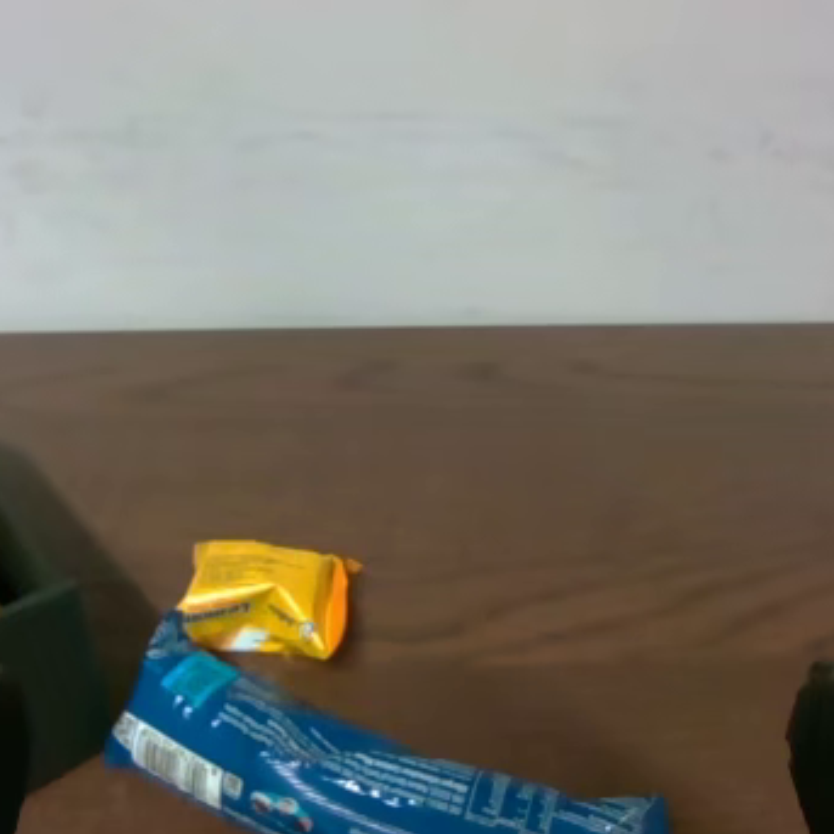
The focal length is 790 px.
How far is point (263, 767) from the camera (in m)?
0.233
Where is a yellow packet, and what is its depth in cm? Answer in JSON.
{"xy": [261, 606], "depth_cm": 30.8}
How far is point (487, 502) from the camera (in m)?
0.413
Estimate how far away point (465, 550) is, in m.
0.377
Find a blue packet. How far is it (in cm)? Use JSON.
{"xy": [375, 810], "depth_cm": 22.2}
